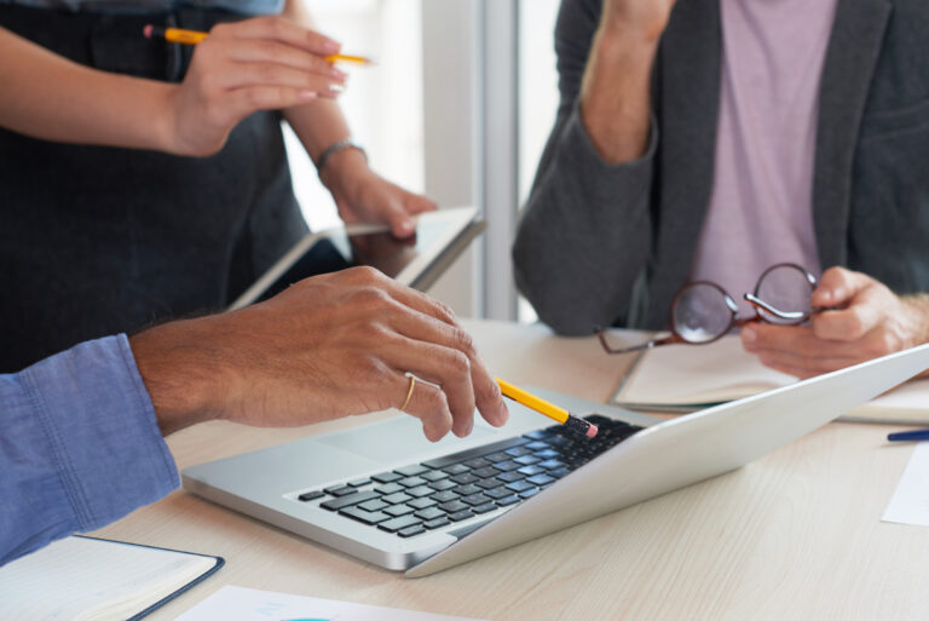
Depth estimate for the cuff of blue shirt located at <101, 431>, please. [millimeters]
Depth: 912 mm.
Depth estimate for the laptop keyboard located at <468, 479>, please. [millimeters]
Depth: 1027 mm.
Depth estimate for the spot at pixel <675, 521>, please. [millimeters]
Depth: 1015 mm.
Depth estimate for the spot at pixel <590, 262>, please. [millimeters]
Depth: 1537 mm.
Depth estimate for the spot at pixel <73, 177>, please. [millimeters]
Depth: 1420 mm.
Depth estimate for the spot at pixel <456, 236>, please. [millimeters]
Depth: 1375 mm.
